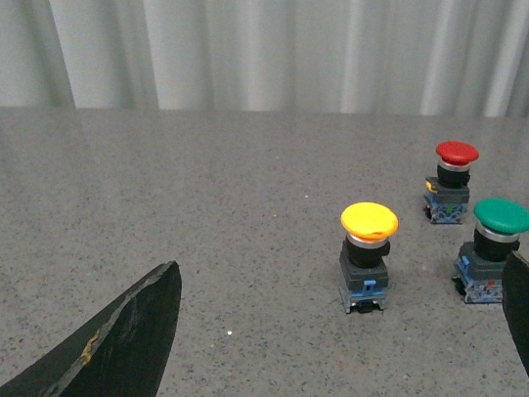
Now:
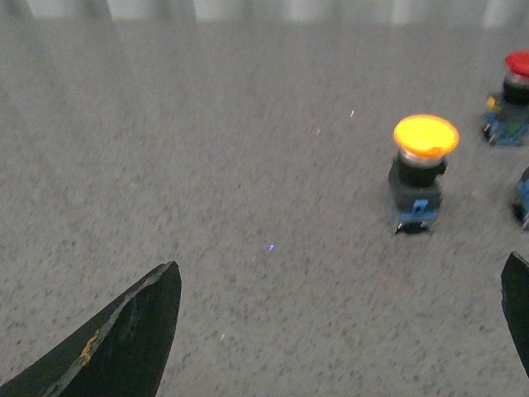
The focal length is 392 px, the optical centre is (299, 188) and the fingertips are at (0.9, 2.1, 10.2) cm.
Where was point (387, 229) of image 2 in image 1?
[341, 309]
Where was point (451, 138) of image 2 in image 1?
[391, 222]
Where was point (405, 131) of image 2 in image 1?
[350, 217]
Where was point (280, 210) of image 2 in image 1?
[238, 295]
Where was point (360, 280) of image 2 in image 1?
[316, 362]
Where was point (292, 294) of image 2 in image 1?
[250, 382]
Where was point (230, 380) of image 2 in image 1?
out of view
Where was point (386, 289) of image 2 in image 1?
[342, 370]
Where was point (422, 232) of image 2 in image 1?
[374, 310]
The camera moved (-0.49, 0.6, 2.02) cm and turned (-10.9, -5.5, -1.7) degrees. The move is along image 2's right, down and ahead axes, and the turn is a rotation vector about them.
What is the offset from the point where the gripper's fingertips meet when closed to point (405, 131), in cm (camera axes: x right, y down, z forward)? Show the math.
Match in image 1: (350, 217)
Lens distortion: small
Corrected for the turn = (350, 217) rotated by (10.9, 5.5, 1.7) degrees = (389, 144)
Parallax in x = 389 - 405 = -16 px
Pixels from centre = 389 - 299 = 90 px
Depth = (focal length * move right - pixels from centre * move ahead) / parallax = (392 * (-0.49) - 90 * 2.02) / (-16) = (-192.08 - 181.8) / (-16) = -373.88 / (-16) = 23.4 cm
Right of the camera = (x - centre x) * depth / focal length = (405 - 299) * 23.4 / 392 = 6.3 cm
Down from the camera = (y - centre y) * depth / focal length = (131 - 188) * 23.4 / 392 = -3.4 cm
Offset = (right, down, depth) - fingertips = (6.3, -3.4, 23.4) - (0.9, 2.1, 10.2) = (5.4, -5.5, 13.2) cm
Would the fingertips close on that exact spot? no
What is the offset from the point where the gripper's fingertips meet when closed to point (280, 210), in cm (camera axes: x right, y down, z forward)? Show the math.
Match in image 1: (238, 295)
Lens distortion: small
Corrected for the turn = (238, 295) rotated by (10.9, 5.5, 1.7) degrees = (276, 216)
Parallax in y = 216 - 210 = 6 px, too small to triangulate
Estimated depth: about 29.1 cm
Right of the camera = (x - centre x) * depth / focal length = (280 - 299) * 29.1 / 392 = -1.4 cm
Down from the camera = (y - centre y) * depth / focal length = (210 - 188) * 29.1 / 392 = 1.6 cm
Offset = (right, down, depth) - fingertips = (-1.4, 1.6, 29.1) - (0.9, 2.1, 10.2) = (-2.3, -0.5, 18.9) cm
Would the fingertips close on that exact spot? no
